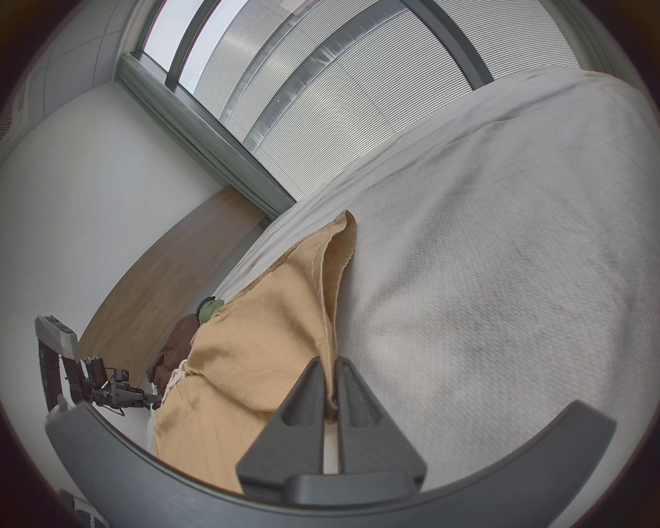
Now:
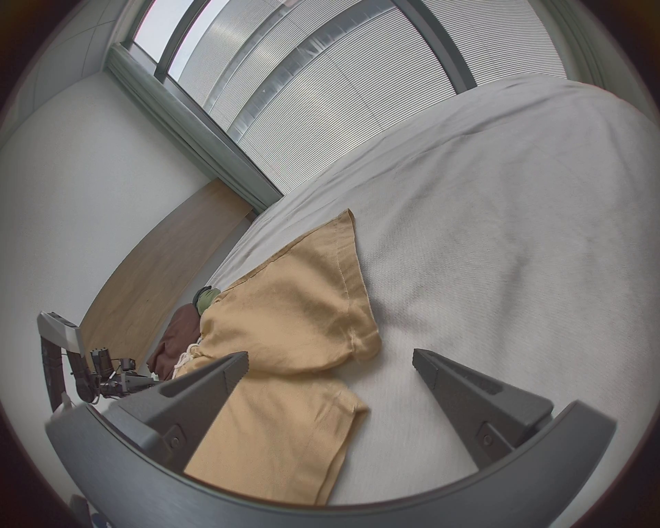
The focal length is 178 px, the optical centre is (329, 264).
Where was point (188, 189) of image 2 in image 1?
[200, 196]
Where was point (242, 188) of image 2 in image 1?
[255, 196]
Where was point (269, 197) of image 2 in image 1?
[283, 205]
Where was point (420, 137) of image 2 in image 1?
[443, 130]
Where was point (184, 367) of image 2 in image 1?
[176, 385]
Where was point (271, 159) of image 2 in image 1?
[284, 166]
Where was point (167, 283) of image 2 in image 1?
[175, 290]
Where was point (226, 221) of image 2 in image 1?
[238, 229]
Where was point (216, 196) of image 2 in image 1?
[228, 203]
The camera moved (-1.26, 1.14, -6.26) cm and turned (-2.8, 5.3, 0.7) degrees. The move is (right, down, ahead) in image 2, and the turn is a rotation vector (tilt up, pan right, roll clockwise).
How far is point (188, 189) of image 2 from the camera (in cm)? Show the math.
Match in image 1: (200, 196)
Lens distortion: too large to triangulate
Depth ≈ 103.7 cm
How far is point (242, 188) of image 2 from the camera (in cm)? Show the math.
Match in image 1: (255, 196)
Lens distortion: too large to triangulate
Depth ≈ 121.3 cm
